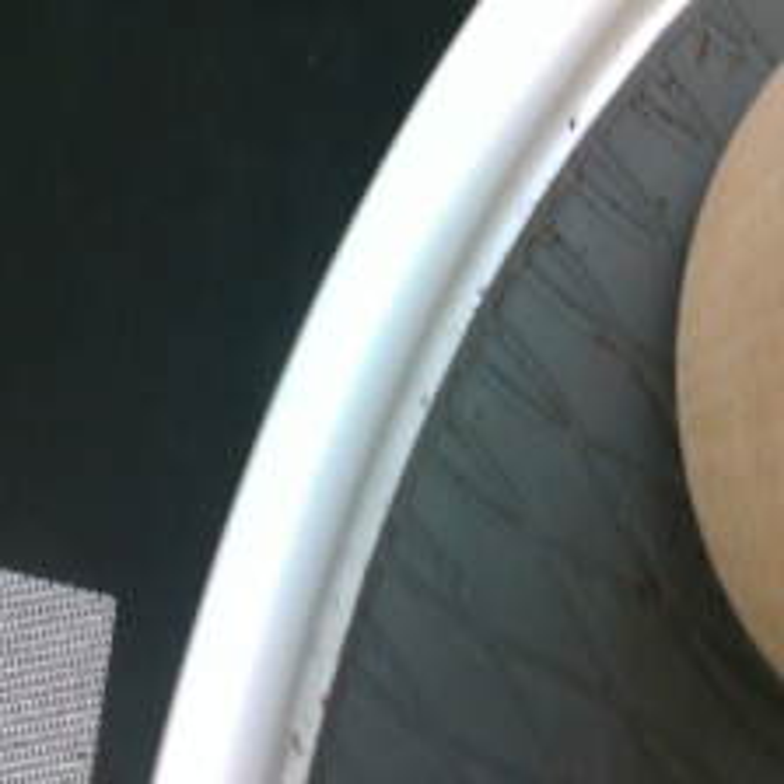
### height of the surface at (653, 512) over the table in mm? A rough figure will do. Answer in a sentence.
Its height is 175 mm.

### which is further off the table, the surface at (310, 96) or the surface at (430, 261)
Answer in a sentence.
It's the surface at (430, 261).

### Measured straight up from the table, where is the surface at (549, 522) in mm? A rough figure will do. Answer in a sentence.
It's 175 mm up.

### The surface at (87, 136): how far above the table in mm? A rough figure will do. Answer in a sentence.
It's 0 mm up.

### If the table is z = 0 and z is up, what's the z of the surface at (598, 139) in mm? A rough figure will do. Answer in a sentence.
Its height is 178 mm.

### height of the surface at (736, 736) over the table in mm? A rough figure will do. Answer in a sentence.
It's 172 mm up.

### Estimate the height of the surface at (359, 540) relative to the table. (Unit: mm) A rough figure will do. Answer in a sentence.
Its height is 178 mm.

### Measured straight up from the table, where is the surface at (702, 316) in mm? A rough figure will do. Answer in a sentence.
Its height is 192 mm.

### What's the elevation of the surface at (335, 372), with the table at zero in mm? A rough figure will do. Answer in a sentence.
It's 182 mm up.

